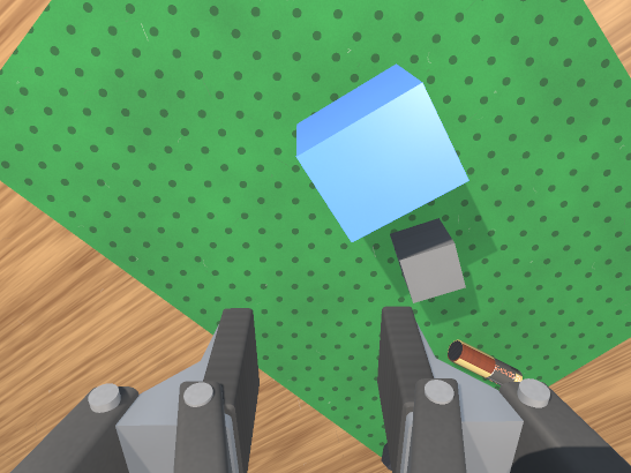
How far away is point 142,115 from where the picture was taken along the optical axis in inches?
8.61

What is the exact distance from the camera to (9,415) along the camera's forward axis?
31.4 cm

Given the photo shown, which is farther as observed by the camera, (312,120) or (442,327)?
(442,327)

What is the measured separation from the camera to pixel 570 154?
23.5 centimetres

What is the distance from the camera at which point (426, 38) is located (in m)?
0.206

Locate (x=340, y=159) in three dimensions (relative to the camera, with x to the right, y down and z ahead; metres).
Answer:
(0.010, -0.030, 0.180)

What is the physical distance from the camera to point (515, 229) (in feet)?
0.837

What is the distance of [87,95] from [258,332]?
0.163 meters

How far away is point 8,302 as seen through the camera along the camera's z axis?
0.886ft

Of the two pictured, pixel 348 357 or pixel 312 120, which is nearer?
pixel 312 120

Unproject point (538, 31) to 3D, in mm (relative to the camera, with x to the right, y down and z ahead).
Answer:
(102, -94, 206)

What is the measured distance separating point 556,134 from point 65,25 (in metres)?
0.239

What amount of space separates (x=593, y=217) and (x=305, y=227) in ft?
0.526

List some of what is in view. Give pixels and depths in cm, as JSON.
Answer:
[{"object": "block", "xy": [428, 260], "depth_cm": 23.0}, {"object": "battery", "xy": [482, 363], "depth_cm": 28.5}]

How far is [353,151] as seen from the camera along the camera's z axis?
0.178 m

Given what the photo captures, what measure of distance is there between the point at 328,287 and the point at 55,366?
0.183 m

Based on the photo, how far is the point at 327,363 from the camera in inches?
11.75
